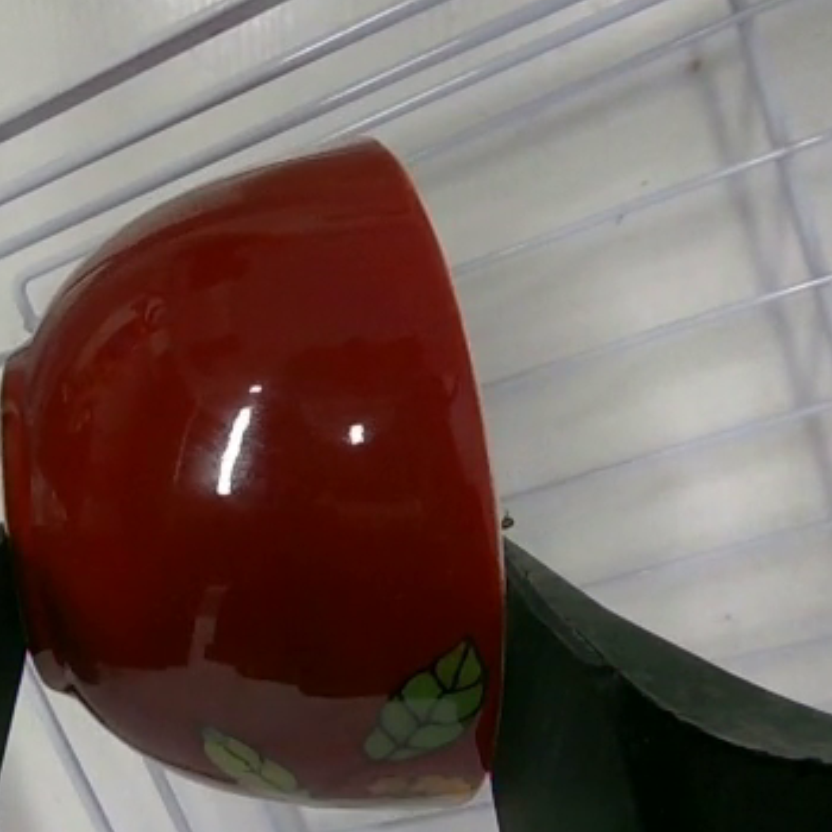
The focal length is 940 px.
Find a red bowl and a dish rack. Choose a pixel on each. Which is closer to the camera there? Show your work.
Red bowl: at (253, 521), depth ≈ 11.5 cm
Dish rack: at (697, 115), depth ≈ 23.1 cm
Depths: 11.5 < 23.1
Answer: red bowl
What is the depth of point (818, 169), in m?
0.229
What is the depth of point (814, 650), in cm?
26.0
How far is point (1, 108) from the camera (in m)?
0.271
